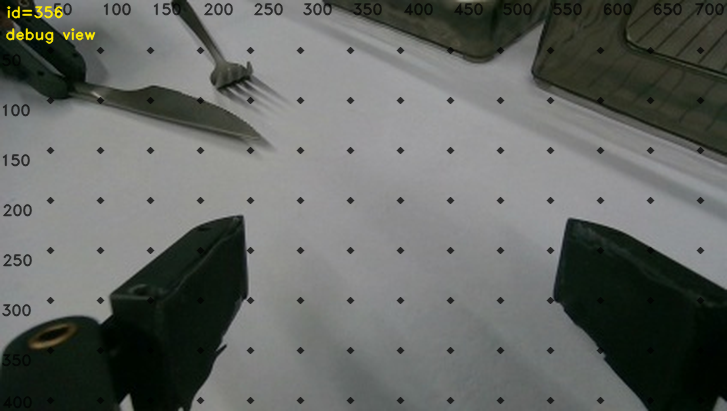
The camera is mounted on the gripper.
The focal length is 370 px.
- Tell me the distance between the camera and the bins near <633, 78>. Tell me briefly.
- Roughly 6.2 inches.
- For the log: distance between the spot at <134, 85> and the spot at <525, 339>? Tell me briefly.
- Somewhere around 10.4 inches.
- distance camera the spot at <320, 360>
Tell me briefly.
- Roughly 4.7 inches.
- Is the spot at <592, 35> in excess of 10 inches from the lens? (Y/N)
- N
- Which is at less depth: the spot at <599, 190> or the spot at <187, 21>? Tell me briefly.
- The spot at <599, 190> is nearer.
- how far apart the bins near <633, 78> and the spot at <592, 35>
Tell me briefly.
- It comes to 1.0 inches.
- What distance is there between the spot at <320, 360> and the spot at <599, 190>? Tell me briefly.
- Approximately 5.0 inches.
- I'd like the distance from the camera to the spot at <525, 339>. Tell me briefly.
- Roughly 4.6 inches.
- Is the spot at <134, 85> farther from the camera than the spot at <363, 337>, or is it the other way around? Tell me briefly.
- I think the spot at <134, 85>.
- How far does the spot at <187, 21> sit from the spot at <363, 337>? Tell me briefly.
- approx 11.0 inches
